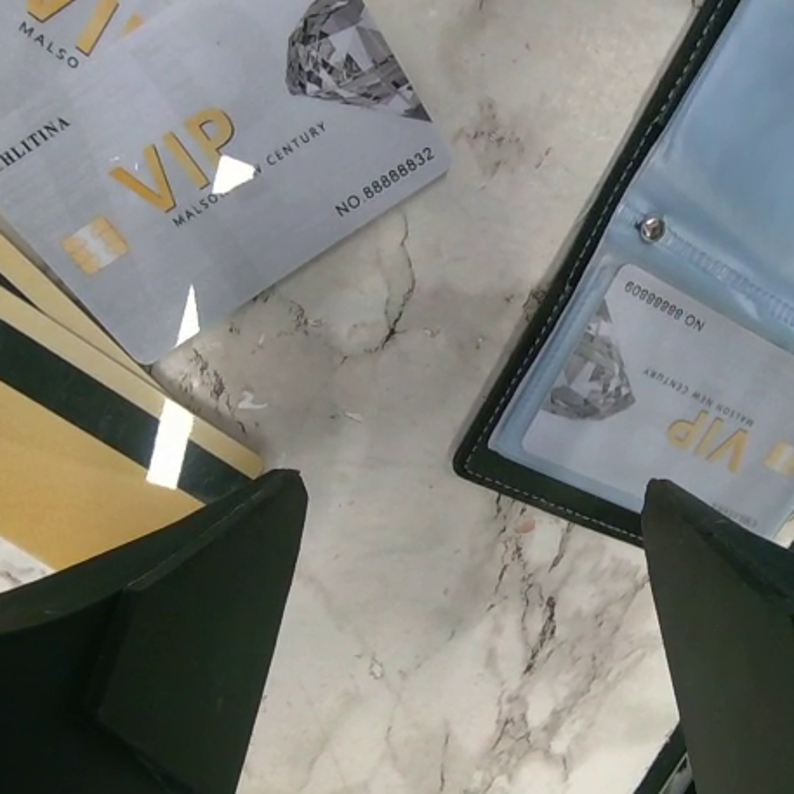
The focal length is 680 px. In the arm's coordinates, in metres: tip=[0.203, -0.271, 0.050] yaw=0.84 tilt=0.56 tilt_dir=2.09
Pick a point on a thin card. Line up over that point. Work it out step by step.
Thin card: pixel (668, 390)
Spot straight below the gripper: (445, 435)
Offset right in the picture ~ 0.059 m
Offset up in the picture ~ 0.012 m
Picture right, in the arm's axes = (cos(yaw), sin(yaw)) = (cos(0.84), sin(0.84)) = (0.667, 0.745)
Picture up, in the arm's axes = (-sin(yaw), cos(yaw)) = (-0.745, 0.667)
Move = offset right * picture right + offset up * picture up = 0.059 * (0.667, 0.745) + 0.012 * (-0.745, 0.667) = (0.030, 0.052) m
Goal = tip + move = (0.203, -0.271) + (0.030, 0.052) = (0.233, -0.219) m
Distance to move = sqrt(0.030**2 + 0.052**2) = 0.060 m
Lined up before the move (within 0.02 m)? 0.060 >= 0.02, so no
